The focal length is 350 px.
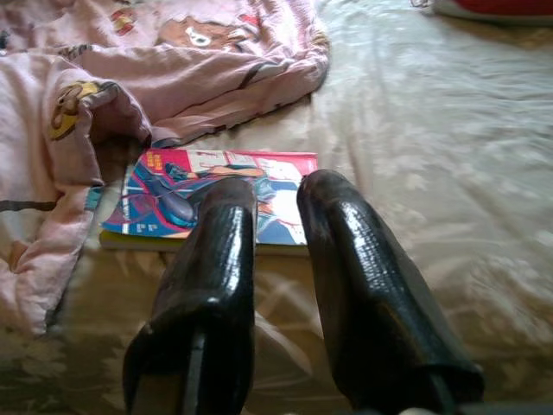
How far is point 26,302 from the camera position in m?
0.283

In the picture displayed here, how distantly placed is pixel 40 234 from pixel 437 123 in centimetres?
50.4

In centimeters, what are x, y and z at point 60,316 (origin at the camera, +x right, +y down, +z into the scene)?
(-18.6, 9.8, 29.6)

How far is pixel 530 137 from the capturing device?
0.471 metres

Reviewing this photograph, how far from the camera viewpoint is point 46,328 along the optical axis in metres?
0.290

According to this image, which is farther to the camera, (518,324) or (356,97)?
(356,97)

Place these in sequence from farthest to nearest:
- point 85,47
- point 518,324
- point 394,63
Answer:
point 394,63
point 85,47
point 518,324

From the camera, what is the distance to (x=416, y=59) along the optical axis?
0.662m

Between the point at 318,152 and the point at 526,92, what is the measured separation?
40.2 centimetres

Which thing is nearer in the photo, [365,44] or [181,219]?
[181,219]

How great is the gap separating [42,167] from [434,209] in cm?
41.0

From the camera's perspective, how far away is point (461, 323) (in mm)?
305

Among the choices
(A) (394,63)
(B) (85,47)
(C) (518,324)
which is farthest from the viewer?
(A) (394,63)

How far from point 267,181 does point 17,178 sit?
0.247 metres

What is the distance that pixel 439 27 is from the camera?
0.801 metres

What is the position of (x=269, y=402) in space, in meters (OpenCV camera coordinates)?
(-0.007, 0.208, 0.361)

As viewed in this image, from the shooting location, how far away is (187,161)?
1.337 ft

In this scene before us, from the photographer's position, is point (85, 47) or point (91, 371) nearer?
point (91, 371)

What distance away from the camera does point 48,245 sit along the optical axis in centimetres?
31.0

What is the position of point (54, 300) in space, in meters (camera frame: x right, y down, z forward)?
(-0.188, 0.082, 0.292)

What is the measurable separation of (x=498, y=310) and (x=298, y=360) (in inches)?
7.26

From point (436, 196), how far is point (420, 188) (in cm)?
1.9

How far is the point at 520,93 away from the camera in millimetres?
568
